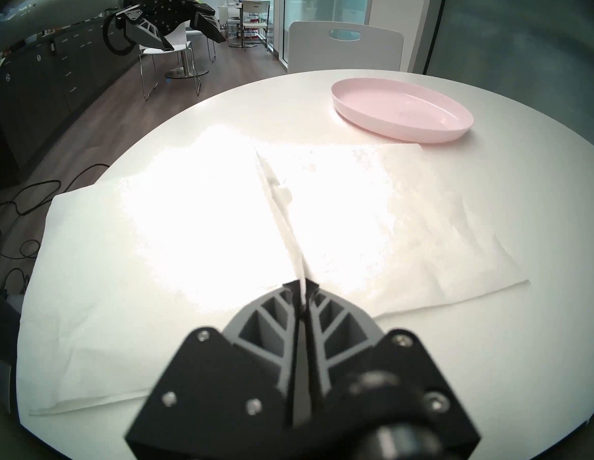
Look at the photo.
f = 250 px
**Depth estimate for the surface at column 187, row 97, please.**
244.3 centimeters

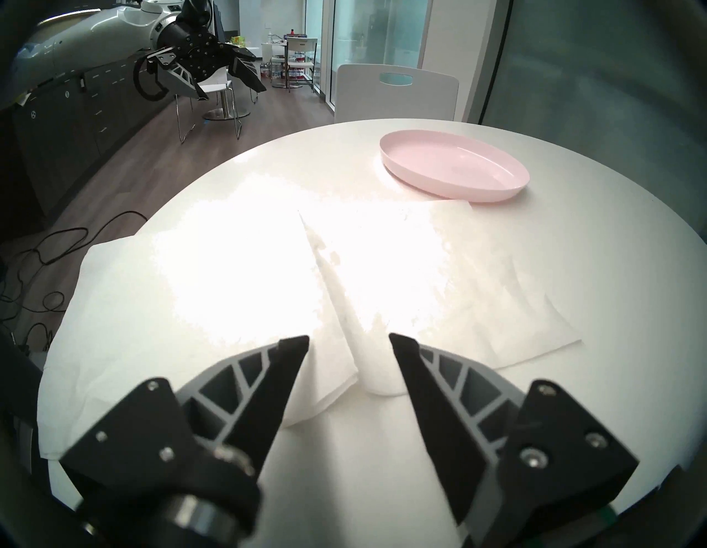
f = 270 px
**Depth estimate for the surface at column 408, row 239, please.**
21.4 centimeters

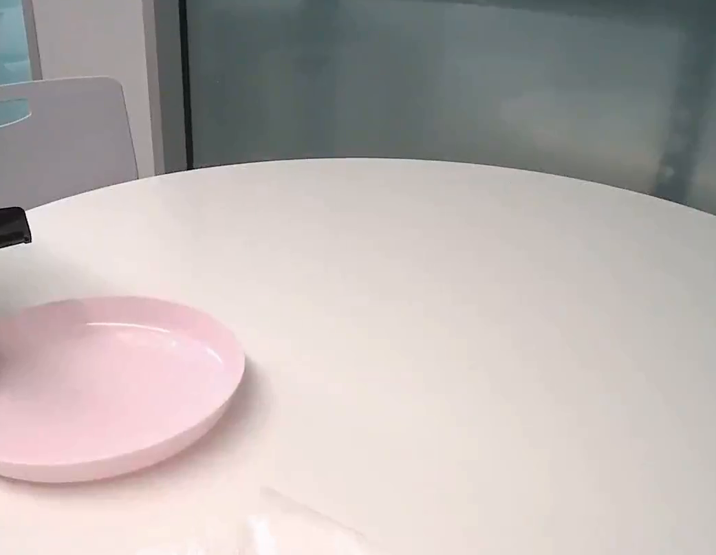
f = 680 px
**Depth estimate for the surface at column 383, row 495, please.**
31.8 centimeters

